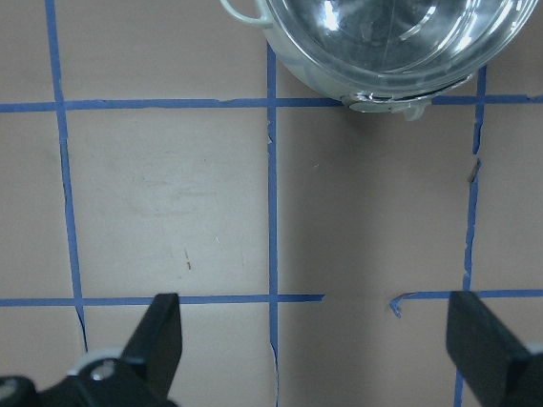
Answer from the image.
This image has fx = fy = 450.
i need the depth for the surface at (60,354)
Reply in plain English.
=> It's about 57 centimetres away.
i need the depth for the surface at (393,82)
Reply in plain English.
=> It's about 38 centimetres away.
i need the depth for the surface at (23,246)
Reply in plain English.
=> It's about 54 centimetres away.
